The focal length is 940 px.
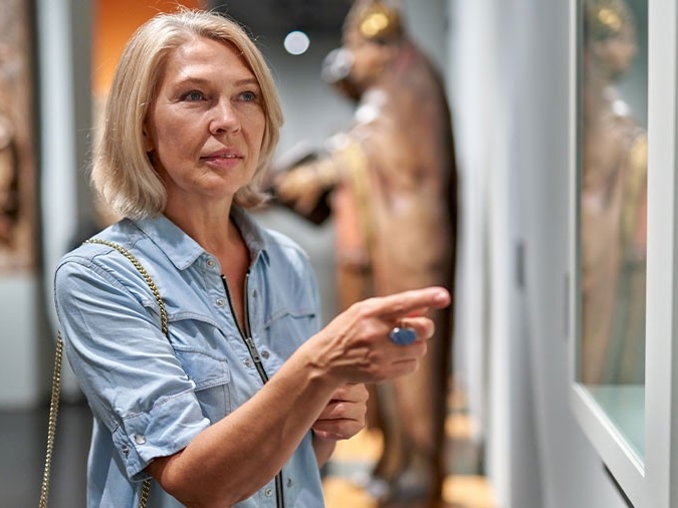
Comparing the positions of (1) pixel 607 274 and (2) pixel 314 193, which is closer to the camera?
(1) pixel 607 274

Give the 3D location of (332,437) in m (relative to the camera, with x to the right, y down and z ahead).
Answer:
(-0.01, 0.24, 1.25)

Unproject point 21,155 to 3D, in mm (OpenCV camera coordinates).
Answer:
(-1808, -564, 5311)

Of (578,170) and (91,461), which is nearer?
(91,461)

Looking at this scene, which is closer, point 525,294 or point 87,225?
point 525,294

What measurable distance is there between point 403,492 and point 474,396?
142 centimetres

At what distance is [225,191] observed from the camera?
116 centimetres

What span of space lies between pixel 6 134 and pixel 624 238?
4484 millimetres

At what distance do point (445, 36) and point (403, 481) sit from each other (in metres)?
3.79

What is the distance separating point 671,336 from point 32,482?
134 inches

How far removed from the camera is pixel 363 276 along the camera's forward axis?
356 cm

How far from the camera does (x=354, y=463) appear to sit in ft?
13.6

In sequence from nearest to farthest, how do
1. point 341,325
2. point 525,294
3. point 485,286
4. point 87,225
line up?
point 341,325 < point 525,294 < point 485,286 < point 87,225

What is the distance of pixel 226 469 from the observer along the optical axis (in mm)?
990

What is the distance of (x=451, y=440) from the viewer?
4683 millimetres

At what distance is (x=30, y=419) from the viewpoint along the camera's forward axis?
17.1 ft

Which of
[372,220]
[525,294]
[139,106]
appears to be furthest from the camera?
[372,220]

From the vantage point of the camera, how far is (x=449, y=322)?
3510 mm

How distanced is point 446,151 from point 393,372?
2664 mm

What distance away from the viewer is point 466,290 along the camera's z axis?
214 inches

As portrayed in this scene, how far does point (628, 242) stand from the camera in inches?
58.5

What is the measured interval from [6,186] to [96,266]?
4.52 m

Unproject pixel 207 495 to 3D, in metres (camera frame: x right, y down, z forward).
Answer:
(-0.14, 0.26, 1.01)
